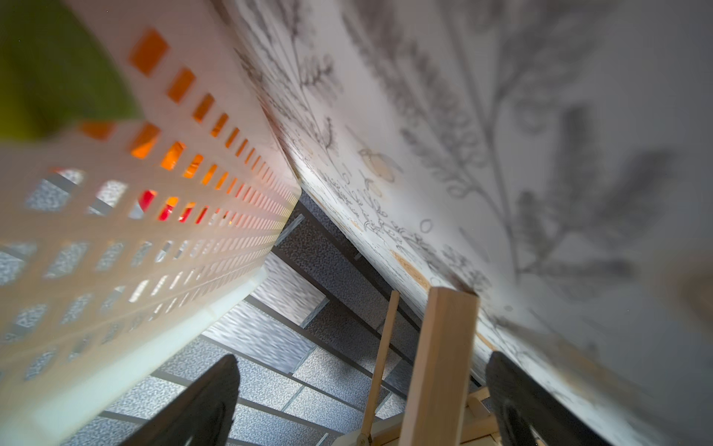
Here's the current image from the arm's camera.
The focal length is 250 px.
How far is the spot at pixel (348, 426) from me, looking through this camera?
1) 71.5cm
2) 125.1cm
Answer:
1)
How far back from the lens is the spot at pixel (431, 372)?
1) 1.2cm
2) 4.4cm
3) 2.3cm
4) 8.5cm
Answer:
4)
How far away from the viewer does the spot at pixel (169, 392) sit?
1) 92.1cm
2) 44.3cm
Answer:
2)
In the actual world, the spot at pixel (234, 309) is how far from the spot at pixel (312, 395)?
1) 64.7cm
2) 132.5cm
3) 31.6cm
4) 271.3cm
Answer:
3)
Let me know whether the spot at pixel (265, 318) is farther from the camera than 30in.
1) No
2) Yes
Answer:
1)
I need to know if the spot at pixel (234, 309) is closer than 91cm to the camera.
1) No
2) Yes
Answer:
2)
